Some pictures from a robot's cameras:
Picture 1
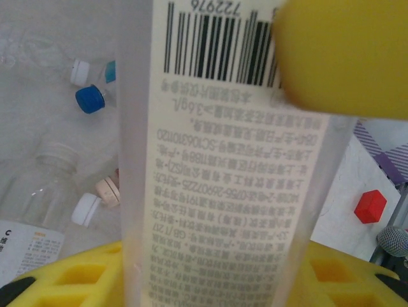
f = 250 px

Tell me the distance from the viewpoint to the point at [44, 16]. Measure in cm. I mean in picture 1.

35.5cm

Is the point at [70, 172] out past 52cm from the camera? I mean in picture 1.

no

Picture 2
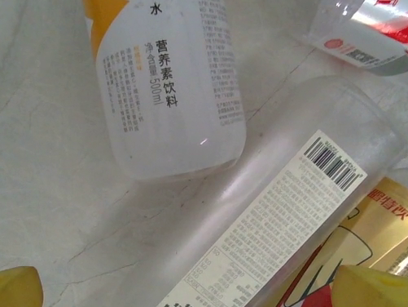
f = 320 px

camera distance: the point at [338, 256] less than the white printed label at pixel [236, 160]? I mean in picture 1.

no

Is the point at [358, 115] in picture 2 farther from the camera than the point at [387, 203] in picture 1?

no

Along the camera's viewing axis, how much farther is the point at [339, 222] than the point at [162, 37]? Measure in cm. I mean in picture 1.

39.6cm

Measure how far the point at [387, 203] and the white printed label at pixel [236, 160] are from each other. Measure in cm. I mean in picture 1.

61.7cm

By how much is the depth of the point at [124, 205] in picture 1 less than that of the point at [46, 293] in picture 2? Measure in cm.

14.1cm

